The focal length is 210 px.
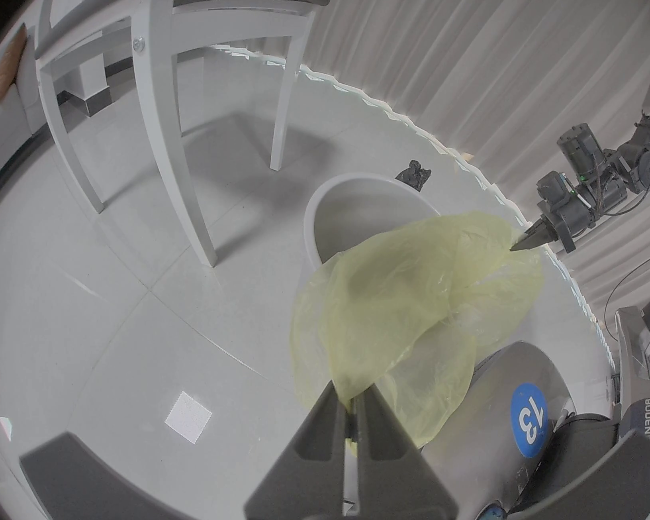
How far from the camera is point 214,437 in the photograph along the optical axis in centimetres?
24.8

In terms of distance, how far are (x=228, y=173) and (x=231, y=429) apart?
1.909 ft

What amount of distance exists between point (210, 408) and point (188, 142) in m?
0.712

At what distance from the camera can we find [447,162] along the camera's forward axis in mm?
1024

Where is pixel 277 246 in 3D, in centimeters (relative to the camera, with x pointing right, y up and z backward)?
(-10.5, 3.1, -45.4)

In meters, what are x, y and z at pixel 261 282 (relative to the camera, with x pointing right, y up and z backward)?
(-0.127, -0.044, -0.405)

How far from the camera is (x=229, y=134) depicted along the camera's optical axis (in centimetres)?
60.5

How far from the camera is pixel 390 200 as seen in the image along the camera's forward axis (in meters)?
0.302

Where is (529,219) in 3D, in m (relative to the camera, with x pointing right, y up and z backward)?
(1.460, 0.320, -1.057)

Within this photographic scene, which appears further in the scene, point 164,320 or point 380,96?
point 380,96

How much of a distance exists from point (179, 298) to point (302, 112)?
2.830ft

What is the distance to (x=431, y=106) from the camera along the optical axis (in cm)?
96.3

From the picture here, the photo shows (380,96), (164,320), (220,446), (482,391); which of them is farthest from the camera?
(380,96)

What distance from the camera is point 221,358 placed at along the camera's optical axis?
1.044 feet

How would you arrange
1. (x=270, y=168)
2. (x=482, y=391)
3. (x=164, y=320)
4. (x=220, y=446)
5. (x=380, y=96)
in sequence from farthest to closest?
(x=380, y=96) → (x=270, y=168) → (x=164, y=320) → (x=220, y=446) → (x=482, y=391)

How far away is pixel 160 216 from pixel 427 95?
4.646 feet

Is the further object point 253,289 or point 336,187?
point 253,289

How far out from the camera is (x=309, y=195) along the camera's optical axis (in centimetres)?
55.9

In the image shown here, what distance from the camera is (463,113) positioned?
0.900 m

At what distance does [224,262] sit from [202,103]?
77.6cm

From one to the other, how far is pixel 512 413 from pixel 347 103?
1.384 metres

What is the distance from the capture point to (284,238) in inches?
18.48

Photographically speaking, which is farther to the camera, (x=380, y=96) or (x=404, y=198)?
(x=380, y=96)
